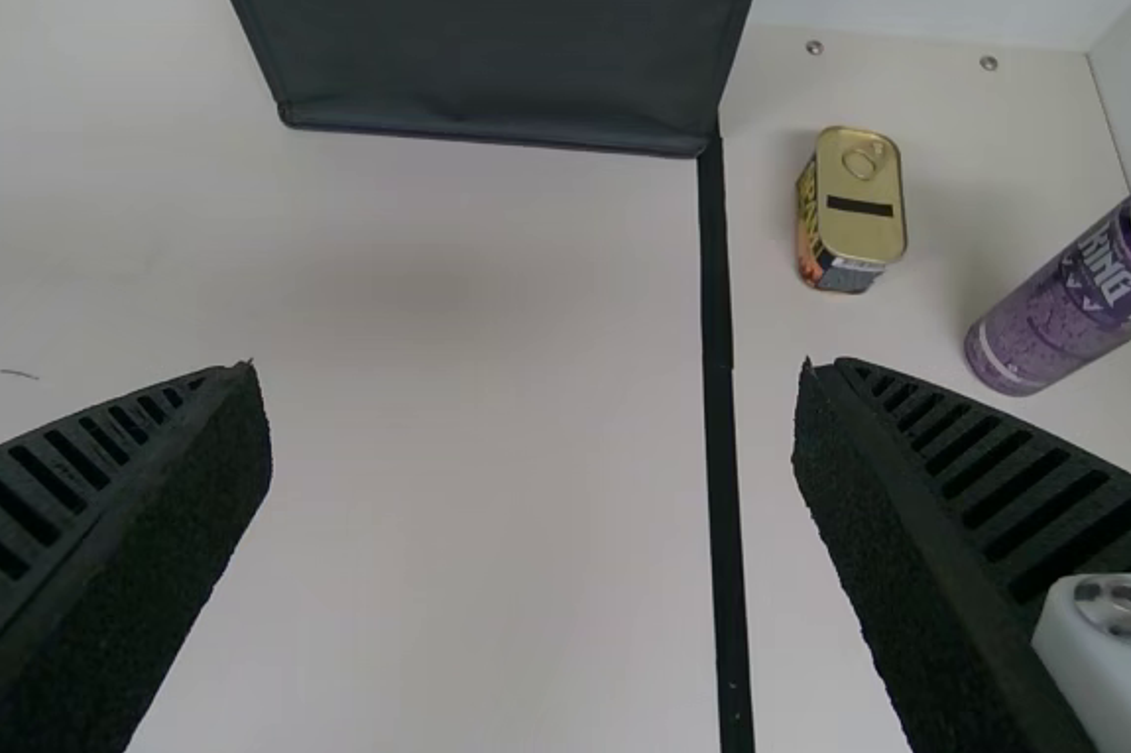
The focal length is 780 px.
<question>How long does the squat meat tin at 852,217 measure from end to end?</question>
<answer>about 10.8 cm</answer>
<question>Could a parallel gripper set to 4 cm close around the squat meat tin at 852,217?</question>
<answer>no</answer>
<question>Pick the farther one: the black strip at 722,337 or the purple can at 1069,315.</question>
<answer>the black strip</answer>
